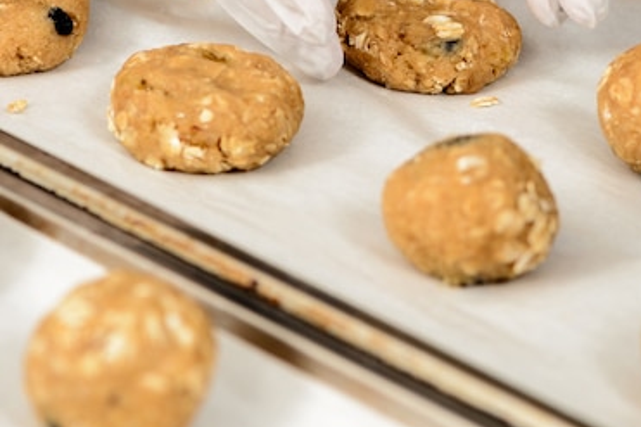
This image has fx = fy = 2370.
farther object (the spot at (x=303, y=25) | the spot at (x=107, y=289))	The spot at (x=303, y=25).
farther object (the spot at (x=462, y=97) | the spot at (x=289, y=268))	The spot at (x=462, y=97).
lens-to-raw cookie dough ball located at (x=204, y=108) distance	73 cm.
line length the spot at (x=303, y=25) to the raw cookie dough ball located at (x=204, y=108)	6 cm.
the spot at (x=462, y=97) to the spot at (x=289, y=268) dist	13 cm.
